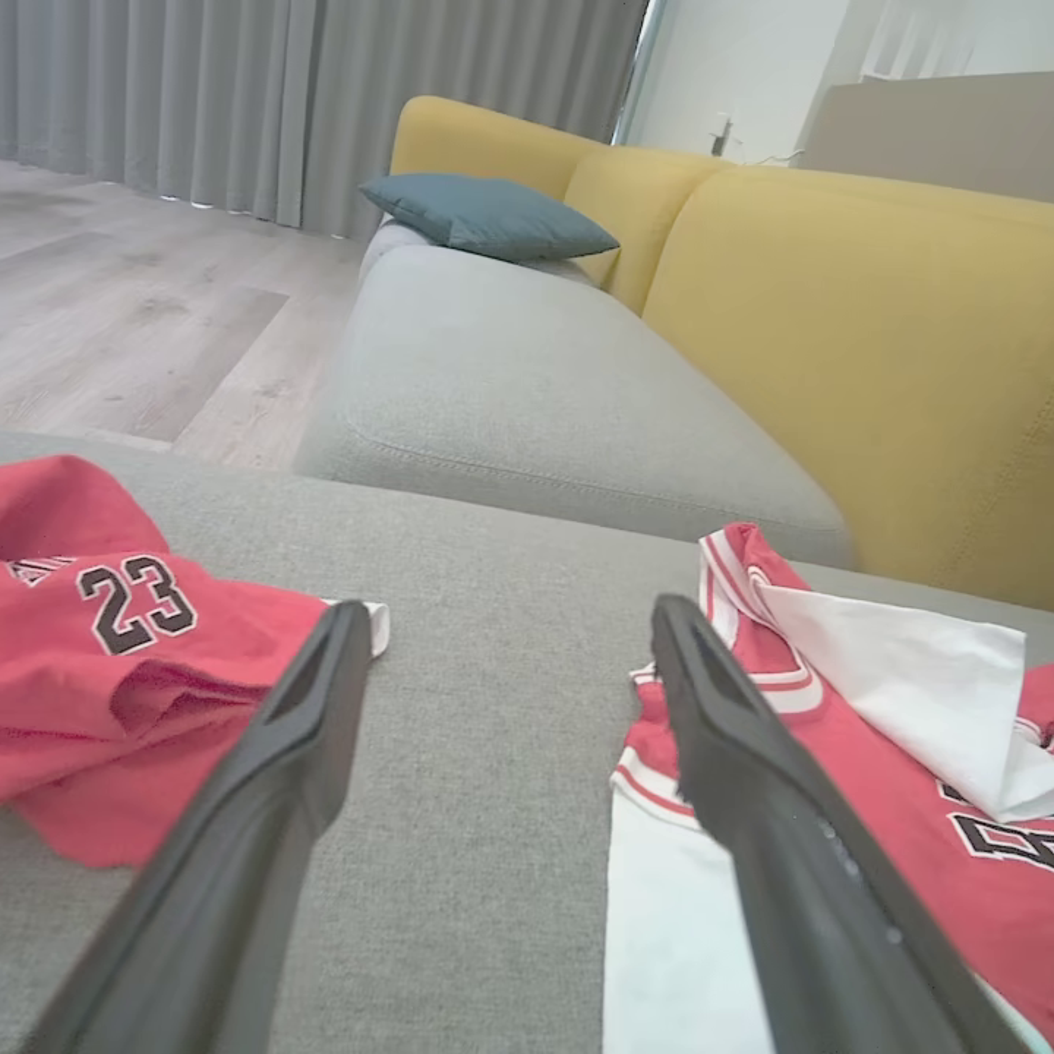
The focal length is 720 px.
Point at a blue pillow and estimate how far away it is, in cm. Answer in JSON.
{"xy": [489, 217], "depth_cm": 159.8}
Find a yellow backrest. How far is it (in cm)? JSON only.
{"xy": [1023, 368], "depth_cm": 63.0}
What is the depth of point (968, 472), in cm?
67.2
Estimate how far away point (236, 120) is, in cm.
318.4
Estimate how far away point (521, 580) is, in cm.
38.5
